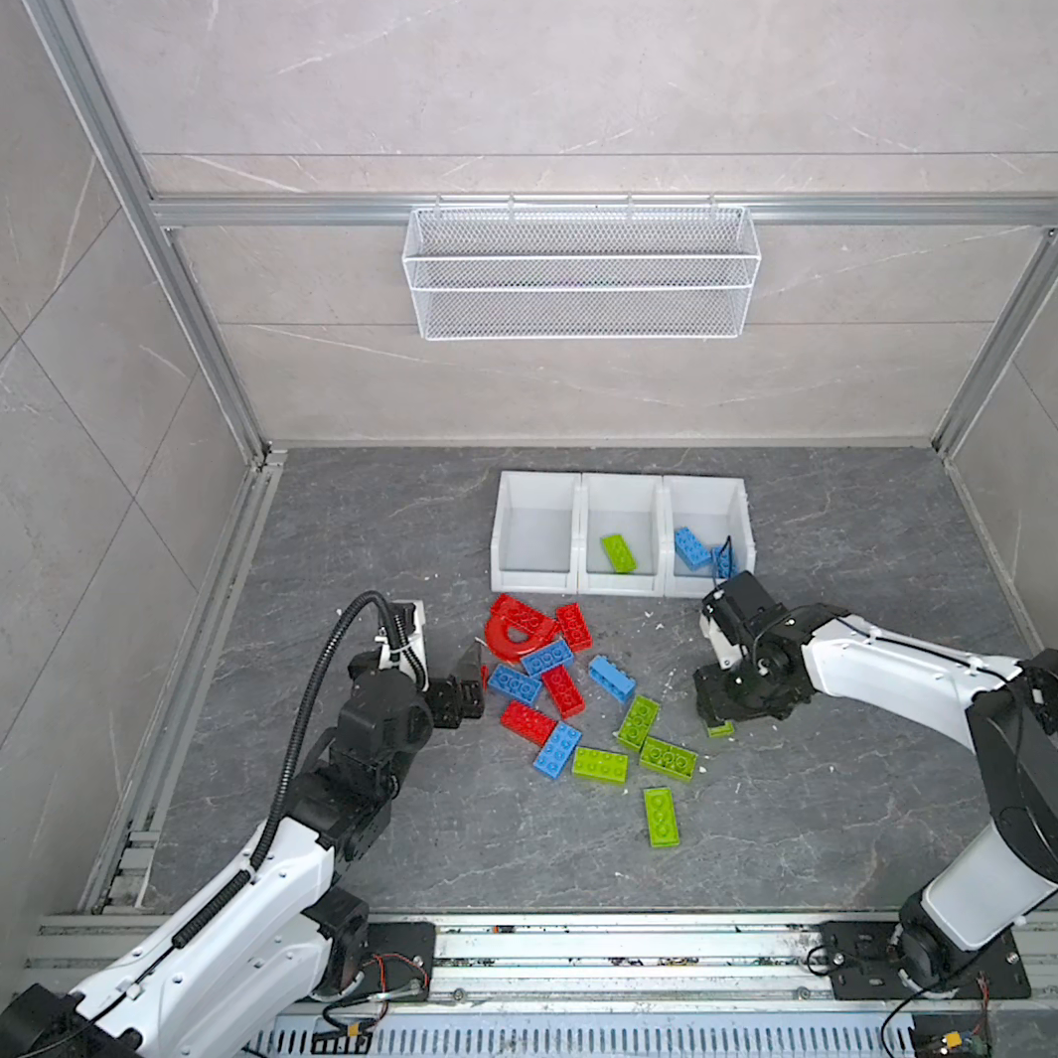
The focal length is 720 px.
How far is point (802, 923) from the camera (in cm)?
78.2
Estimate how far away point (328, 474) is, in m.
1.199
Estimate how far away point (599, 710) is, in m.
0.932
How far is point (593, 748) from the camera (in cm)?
88.7
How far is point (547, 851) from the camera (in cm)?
82.3
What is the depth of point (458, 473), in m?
1.198
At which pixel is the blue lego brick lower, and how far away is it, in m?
(553, 754), 0.881 m
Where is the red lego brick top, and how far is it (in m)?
(571, 618), 0.999 m
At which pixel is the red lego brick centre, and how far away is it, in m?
(556, 680), 0.936 m
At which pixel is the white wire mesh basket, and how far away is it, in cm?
(695, 281), 89.8 cm
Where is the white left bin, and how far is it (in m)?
(534, 546), 1.088 m
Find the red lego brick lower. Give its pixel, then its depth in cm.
(529, 722), 90.1 cm
